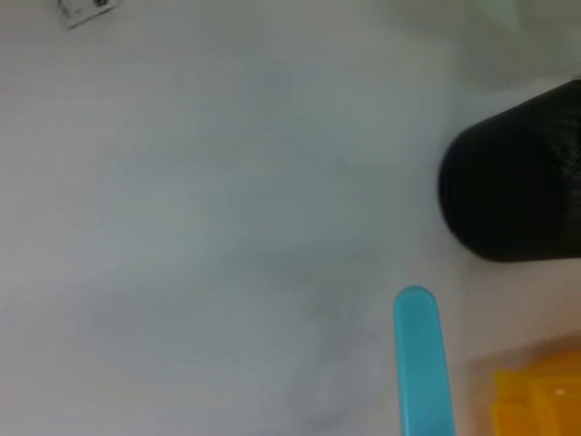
Give the depth of the pen holder located at (517, 182) relative to the camera. Measure in inches. Answer: 9.5
The trash can located at (536, 400) is how far from the camera, in inches? Answer: 10.0
Between point (32, 79) and point (472, 97), which is further from where the shot was taken? Answer: point (472, 97)
What's the distance to point (200, 85) from the camera position, in inches? Answer: 10.4
Would you say point (51, 34) is behind point (409, 52), depth-wise, from the camera's view? (yes/no) Answer: no
Estimate the real-world distance between the trash can located at (536, 400) and point (374, 75). Measure in inches. Answer: 7.0
What's the camera depth reading for point (374, 75), in inches? Answer: 11.5
